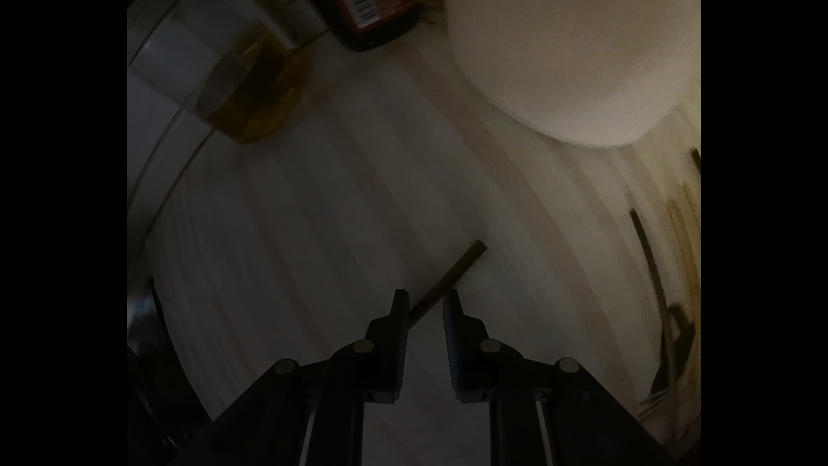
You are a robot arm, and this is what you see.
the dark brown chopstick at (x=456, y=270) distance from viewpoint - 0.13m.
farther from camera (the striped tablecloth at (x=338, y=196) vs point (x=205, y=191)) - Point (x=205, y=191).
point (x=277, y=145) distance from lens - 0.15m.
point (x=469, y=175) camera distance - 0.13m.
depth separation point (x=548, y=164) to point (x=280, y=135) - 0.03m.
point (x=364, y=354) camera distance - 0.07m.
